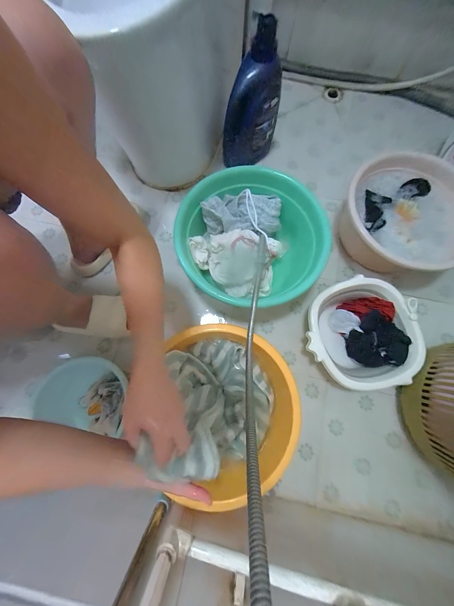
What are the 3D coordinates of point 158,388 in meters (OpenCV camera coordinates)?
(-0.096, 0.120, 0.284)

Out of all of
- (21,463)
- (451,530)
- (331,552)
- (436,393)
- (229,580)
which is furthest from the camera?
(451,530)

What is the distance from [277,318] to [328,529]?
477mm

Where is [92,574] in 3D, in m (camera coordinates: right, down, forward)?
(-0.197, 0.397, 0.296)

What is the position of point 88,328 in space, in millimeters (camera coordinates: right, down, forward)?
(-375, 69, 548)

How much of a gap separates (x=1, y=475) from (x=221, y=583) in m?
0.329

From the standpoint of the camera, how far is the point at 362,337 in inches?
20.77

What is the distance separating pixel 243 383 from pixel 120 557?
0.339 meters

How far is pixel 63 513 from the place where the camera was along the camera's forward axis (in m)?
0.348

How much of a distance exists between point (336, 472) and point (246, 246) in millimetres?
613

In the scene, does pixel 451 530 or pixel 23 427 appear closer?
pixel 23 427

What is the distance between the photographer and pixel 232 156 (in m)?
0.849

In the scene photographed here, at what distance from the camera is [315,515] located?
18.27 inches

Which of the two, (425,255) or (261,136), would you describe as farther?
(261,136)

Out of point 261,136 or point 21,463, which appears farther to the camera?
point 261,136

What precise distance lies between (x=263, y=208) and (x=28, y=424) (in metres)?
0.635

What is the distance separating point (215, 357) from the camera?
0.491 metres

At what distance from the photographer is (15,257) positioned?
0.469 metres

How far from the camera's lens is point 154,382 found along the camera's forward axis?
28.6 cm

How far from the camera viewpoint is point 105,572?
0.301 m

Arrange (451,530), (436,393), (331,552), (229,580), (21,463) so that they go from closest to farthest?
(21,463)
(229,580)
(331,552)
(436,393)
(451,530)

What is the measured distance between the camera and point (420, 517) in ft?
1.591

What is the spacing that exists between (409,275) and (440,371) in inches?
12.13
